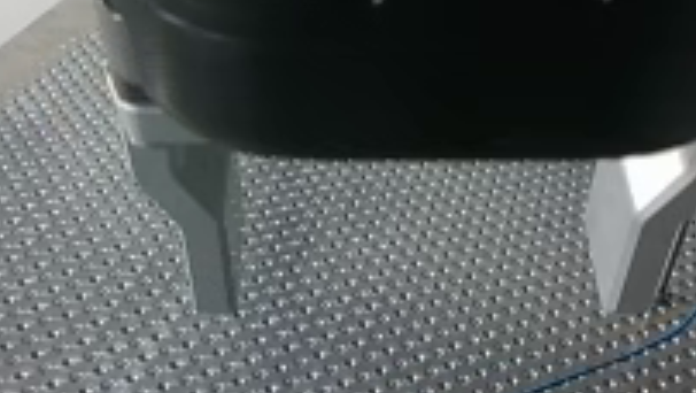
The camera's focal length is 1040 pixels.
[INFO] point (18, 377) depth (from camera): 61 cm
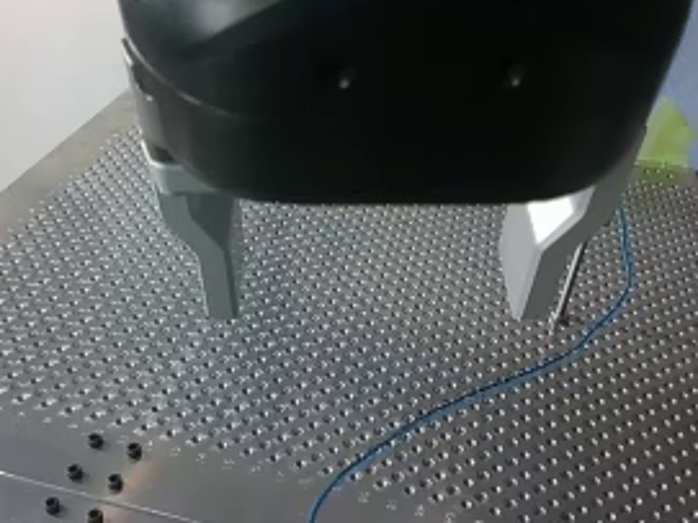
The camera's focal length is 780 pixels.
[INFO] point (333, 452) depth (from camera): 58 cm
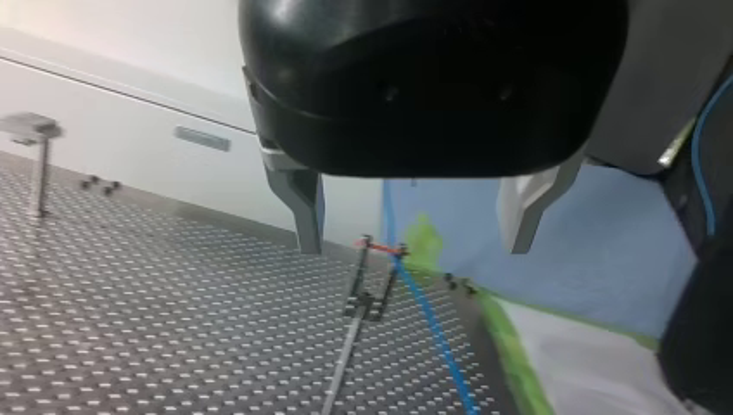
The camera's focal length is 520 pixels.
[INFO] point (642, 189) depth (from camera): 124 cm
